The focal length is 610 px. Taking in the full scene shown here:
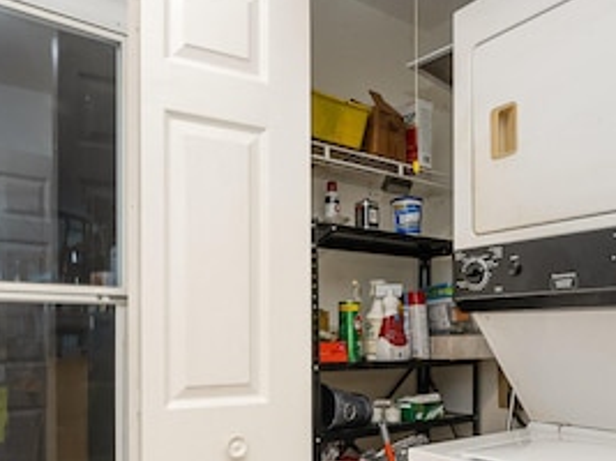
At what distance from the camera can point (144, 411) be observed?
1.46m

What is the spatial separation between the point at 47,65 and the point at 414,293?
4.53 feet

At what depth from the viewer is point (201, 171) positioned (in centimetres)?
162

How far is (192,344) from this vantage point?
1.54 m

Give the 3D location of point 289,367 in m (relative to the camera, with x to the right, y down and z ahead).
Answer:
(-0.05, 0.39, 1.68)

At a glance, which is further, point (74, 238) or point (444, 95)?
point (444, 95)

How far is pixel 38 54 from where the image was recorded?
6.46 ft

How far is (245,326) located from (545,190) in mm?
831

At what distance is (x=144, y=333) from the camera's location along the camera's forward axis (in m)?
1.48

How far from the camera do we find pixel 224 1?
5.67 ft

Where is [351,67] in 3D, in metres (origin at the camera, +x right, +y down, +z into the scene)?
(0.20, -0.66, 2.65)

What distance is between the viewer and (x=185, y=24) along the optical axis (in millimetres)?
1662

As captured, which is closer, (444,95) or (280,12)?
(280,12)

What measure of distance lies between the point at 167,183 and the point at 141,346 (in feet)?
1.35

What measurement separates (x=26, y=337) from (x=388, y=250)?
1.30 metres

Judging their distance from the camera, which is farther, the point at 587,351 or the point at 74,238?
the point at 74,238

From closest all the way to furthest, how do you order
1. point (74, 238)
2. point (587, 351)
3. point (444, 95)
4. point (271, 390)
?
1. point (587, 351)
2. point (271, 390)
3. point (74, 238)
4. point (444, 95)

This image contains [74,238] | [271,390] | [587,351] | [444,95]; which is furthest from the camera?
[444,95]

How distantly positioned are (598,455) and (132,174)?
4.25 feet

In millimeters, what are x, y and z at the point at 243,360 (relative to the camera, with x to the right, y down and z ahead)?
(-168, 356, 1610)

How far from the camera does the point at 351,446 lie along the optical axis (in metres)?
2.22

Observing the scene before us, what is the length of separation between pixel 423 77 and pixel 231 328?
1.52m

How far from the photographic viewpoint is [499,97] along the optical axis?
1.52 meters
